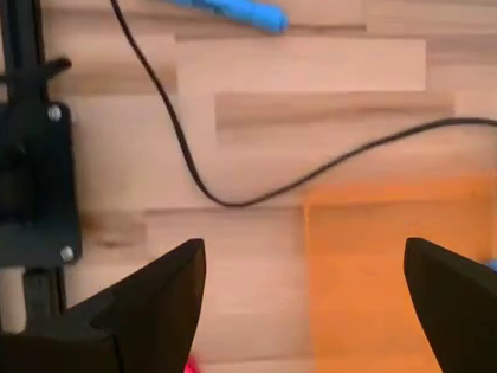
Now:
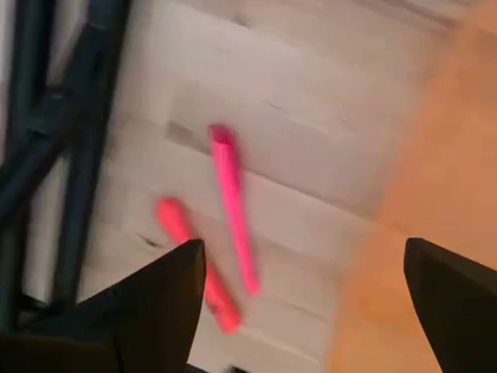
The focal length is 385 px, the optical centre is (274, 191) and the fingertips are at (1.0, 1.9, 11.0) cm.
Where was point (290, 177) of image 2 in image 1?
[236, 353]
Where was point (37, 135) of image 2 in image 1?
out of view
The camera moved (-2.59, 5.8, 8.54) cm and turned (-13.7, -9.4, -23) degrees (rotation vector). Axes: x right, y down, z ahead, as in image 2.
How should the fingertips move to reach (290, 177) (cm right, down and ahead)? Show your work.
In image 1: (236, 353)
Lens distortion: small
Without the rotation = (236, 353) rotated by (13.7, 9.4, 23) degrees = (260, 240)
Parallax in y = 240 - 177 = 63 px
Pixels from centre = 240 - 191 = 49 px
Depth = (focal length * move down - pixels from centre * move ahead) / parallax = (385 * 5.8 - 49 * 8.54) / 63 = (2233 - 418.46) / 63 = 1814.54 / 63 = 28.8 cm
Right of the camera = (x - centre x) * depth / focal length = (290 - 274) * 28.8 / 385 = 1.2 cm
Down from the camera = (y - centre y) * depth / focal length = (177 - 191) * 28.8 / 385 = -1.0 cm
From the fingertips = (right, down, depth) - fingertips = (1.2, -1.0, 28.8) - (1.0, 1.9, 11.0) = (0.2, -2.9, 17.8) cm
If I closed now, would that point be between the fingertips? no
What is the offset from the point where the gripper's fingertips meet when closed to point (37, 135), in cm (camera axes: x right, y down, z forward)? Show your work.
In image 1: out of view, so can't triangulate
Depth ~ 23.1 cm
Right of the camera ~ -14.4 cm
Down from the camera ~ -3.4 cm
From the fingertips = (right, down, depth) - fingertips = (-14.4, -3.4, 23.1) - (1.0, 1.9, 11.0) = (-15.4, -5.3, 12.1) cm
If I closed now, would that point be between the fingertips? no
